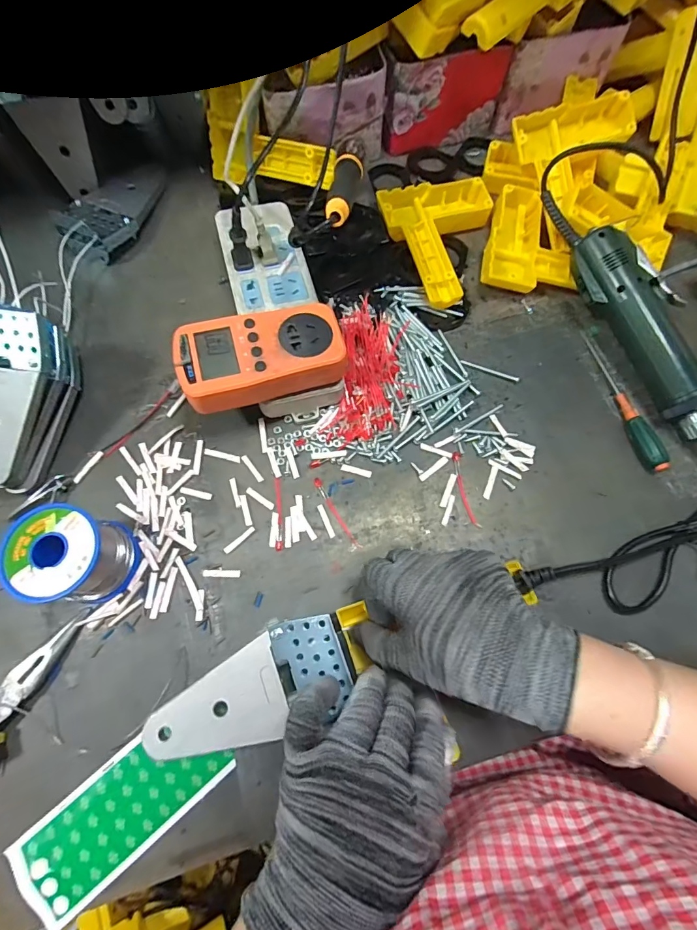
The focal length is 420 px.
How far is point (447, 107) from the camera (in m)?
0.452
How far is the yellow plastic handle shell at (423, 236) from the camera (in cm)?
43.1
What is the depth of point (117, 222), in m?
0.429
